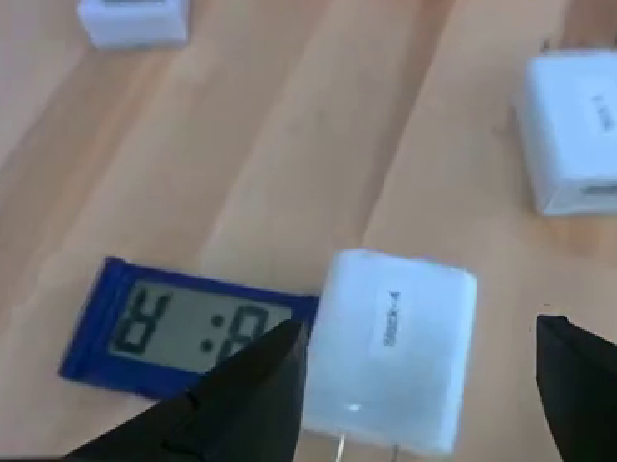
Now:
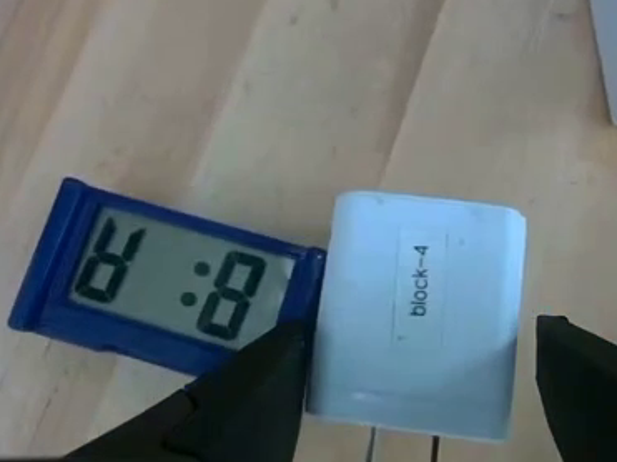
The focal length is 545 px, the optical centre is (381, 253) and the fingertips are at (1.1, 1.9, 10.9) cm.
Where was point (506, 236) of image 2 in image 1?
[461, 290]
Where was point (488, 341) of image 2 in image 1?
[443, 369]
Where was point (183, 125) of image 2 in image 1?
[198, 210]
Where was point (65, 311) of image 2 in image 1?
[105, 362]
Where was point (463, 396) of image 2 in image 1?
[423, 409]
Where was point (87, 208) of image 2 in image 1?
[125, 281]
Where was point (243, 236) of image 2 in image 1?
[250, 294]
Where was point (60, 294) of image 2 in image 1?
[101, 349]
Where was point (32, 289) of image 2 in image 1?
[79, 347]
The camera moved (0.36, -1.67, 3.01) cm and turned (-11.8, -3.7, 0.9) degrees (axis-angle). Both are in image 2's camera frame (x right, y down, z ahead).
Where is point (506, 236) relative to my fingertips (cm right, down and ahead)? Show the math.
Same point in image 1: (461, 290)
Lens distortion: small
With the camera's turn undone = (461, 290) rotated by (11.8, 3.7, -0.9) degrees = (498, 175)
Shift in y = 175 − 236 = -61 px
Pixels from centre = 175 − 253 = -78 px
Depth = (focal length × move down − pixels from centre × move ahead) / shift = (545 × (-1.67) − (-78) × 3.01) / (-61) = (-910.15 − (-234.78)) / (-61) = -675.37 / (-61) = 11.1 cm
Right of the camera = (x − centre x) × depth / focal length = (506 − 381) × 11.1 / 545 = 2.5 cm
Down from the camera = (y − centre y) × depth / focal length = (236 − 253) × 11.1 / 545 = -0.3 cm
Offset = (right, down, depth) − fingertips = (2.5, -0.3, 11.1) − (1.1, 1.9, 10.9) = (1.4, -2.2, 0.2) cm
Between the fingers? no
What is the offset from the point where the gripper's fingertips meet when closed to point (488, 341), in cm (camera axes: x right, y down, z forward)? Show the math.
Same point in image 1: (443, 369)
Lens distortion: small
With the camera's turn undone = (443, 369) rotated by (11.8, 3.7, -0.9) degrees = (478, 254)
Shift in y = 254 − 341 = -87 px
Pixels from centre = 254 − 253 = 1 px
Depth = (focal length × move down − pixels from centre × move ahead) / shift = (545 × (-1.67) − 1 × 3.01) / (-87) = (-910.15 − 3.01) / (-87) = -913.16 / (-87) = 10.5 cm
Right of the camera = (x − centre x) × depth / focal length = (488 − 381) × 10.5 / 545 = 2.1 cm
Down from the camera = (y − centre y) × depth / focal length = (341 − 253) × 10.5 / 545 = 1.7 cm
Offset = (right, down, depth) − fingertips = (2.1, 1.7, 10.5) − (1.1, 1.9, 10.9) = (1.0, -0.2, -0.4) cm
Between the fingers? yes
